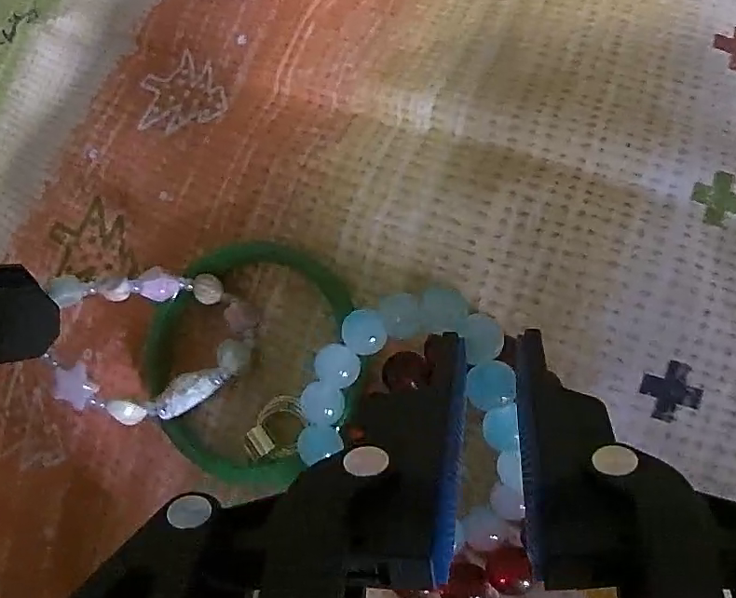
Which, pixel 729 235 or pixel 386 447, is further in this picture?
pixel 729 235

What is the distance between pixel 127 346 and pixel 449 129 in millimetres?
127

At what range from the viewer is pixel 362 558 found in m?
0.071

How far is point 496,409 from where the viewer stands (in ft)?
0.432

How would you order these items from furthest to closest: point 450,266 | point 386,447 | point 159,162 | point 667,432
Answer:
1. point 159,162
2. point 450,266
3. point 667,432
4. point 386,447

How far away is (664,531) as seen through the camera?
0.062 m

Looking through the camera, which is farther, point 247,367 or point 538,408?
point 247,367

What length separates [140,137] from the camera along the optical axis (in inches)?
7.93

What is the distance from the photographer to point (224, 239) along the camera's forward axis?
182 millimetres

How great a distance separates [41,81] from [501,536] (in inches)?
10.28

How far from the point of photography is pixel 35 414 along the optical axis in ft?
0.595

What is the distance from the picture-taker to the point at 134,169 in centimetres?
19.8

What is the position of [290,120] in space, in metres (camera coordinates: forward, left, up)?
(0.185, 0.028, 0.058)

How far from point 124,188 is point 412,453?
0.524 ft

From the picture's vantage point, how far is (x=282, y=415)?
164mm

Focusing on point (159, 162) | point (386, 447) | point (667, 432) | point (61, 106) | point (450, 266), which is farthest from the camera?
point (61, 106)

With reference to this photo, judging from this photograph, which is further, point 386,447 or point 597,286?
point 597,286

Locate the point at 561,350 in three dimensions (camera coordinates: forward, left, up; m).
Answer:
(0.143, -0.050, -0.014)

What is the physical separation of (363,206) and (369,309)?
1.33 inches

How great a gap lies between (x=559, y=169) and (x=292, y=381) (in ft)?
0.323

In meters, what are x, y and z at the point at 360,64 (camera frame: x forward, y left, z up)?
(0.183, 0.005, 0.078)

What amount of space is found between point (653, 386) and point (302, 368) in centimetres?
9.7

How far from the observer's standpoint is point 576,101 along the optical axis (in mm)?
157
